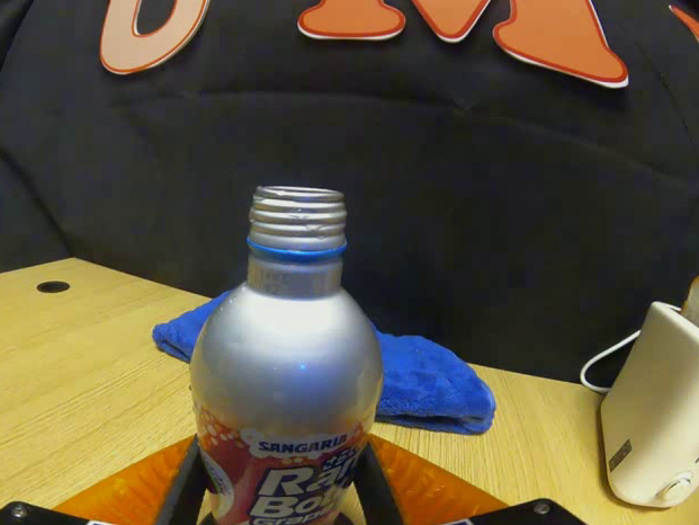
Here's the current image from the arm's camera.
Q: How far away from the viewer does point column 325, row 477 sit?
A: It's 94mm away.
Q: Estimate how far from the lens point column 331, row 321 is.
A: Roughly 93mm from the viewpoint.
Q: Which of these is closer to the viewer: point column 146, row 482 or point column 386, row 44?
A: That would be point column 146, row 482.
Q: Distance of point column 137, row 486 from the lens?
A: About 82mm from the camera.
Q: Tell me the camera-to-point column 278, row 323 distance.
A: The depth is 88mm.
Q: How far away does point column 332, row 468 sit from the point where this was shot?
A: Estimated at 94mm.
